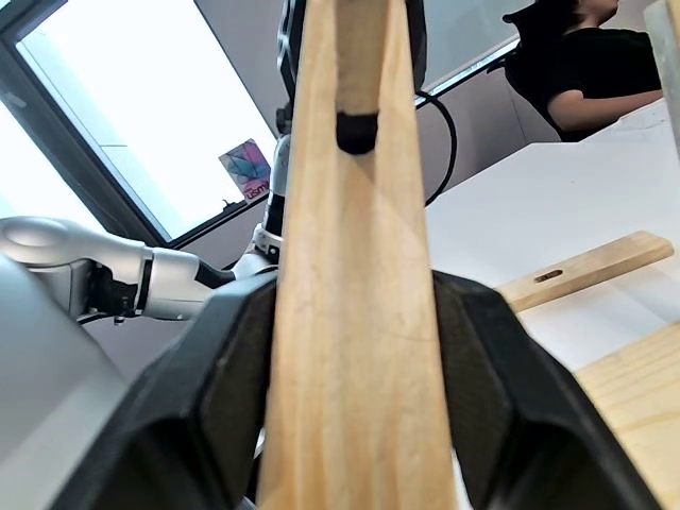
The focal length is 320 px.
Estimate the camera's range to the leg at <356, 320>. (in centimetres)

Looks like 7.5 cm.

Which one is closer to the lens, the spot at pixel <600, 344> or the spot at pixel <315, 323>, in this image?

It looks like the spot at pixel <315, 323> is nearer.

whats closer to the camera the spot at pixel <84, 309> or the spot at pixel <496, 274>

the spot at pixel <84, 309>

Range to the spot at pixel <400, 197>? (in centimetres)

I'd estimate 8.4 cm.

